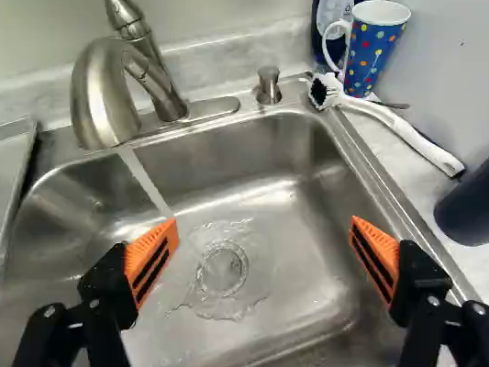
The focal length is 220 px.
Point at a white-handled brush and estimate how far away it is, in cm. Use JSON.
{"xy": [325, 93], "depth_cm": 39.2}
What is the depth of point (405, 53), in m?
0.366
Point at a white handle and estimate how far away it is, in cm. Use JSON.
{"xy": [438, 155], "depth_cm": 33.5}
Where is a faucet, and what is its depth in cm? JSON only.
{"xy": [105, 118], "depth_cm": 17.2}
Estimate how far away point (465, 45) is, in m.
0.276
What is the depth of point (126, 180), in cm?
43.7
